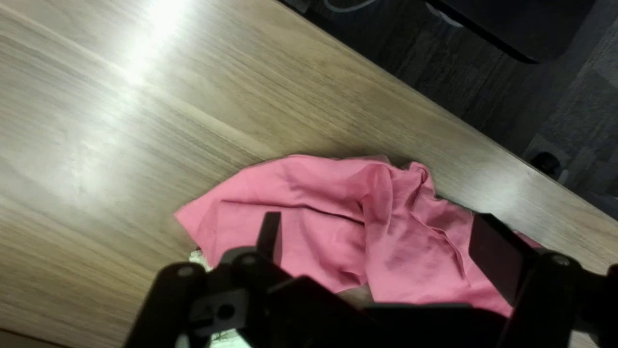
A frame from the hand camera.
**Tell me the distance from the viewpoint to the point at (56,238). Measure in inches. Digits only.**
12.1

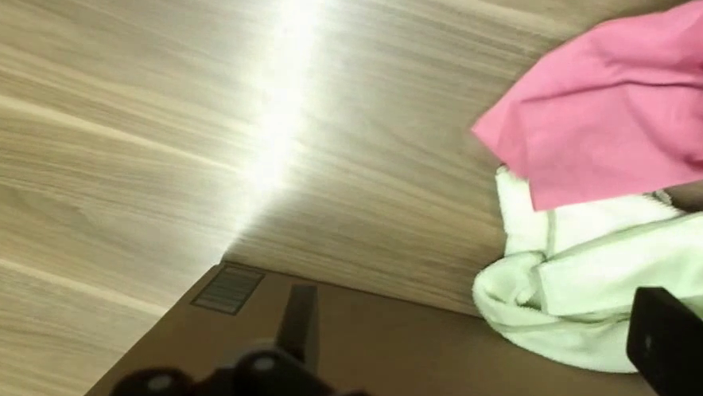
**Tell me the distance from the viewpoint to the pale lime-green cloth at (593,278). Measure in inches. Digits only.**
17.9

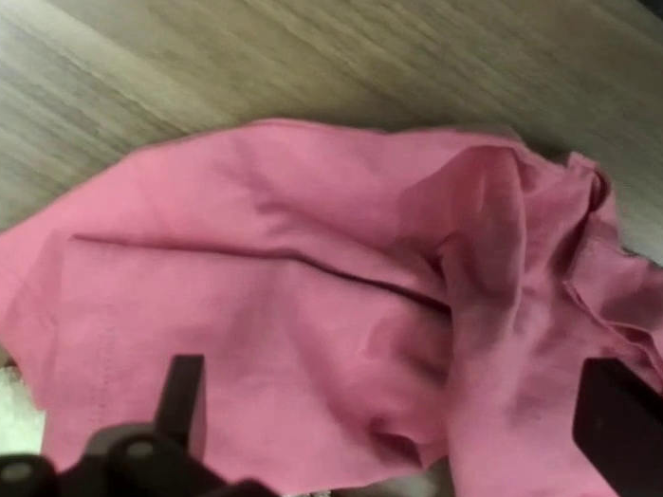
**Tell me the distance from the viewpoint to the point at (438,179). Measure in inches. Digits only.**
9.8

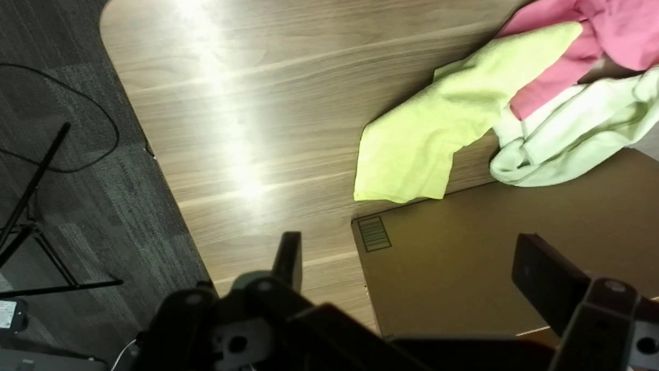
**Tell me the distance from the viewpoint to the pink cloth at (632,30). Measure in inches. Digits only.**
19.5

